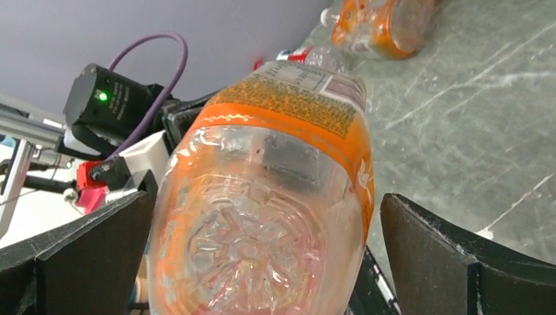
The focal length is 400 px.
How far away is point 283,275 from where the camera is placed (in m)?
0.126

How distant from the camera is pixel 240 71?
0.812m

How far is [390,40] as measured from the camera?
533 mm

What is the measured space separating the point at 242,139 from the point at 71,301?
0.209 feet

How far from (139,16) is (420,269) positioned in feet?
2.297

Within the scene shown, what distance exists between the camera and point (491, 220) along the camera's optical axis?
0.415m

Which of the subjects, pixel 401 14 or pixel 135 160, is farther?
pixel 401 14

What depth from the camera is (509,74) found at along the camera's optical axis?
44.4cm

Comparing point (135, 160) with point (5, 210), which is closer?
point (135, 160)

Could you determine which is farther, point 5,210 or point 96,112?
point 5,210

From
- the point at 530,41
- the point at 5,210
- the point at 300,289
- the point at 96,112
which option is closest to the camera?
the point at 300,289

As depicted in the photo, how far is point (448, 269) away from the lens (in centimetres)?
8.9

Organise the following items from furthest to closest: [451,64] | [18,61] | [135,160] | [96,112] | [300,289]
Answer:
[18,61], [451,64], [96,112], [135,160], [300,289]

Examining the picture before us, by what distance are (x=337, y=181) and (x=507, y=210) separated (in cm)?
35.8

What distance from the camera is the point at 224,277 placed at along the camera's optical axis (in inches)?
5.11

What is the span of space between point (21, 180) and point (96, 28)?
45.5cm

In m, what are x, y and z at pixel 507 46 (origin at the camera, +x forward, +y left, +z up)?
(0.454, -0.267, 0.129)

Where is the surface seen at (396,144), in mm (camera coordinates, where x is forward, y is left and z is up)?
(537, -160, 18)

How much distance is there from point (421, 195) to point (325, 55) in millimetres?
275

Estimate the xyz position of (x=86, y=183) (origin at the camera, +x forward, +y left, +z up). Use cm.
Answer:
(27.0, 12.9, -1.7)

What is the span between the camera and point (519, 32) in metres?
0.449

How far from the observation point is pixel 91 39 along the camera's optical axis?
2.278 feet

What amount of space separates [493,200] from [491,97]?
120 mm
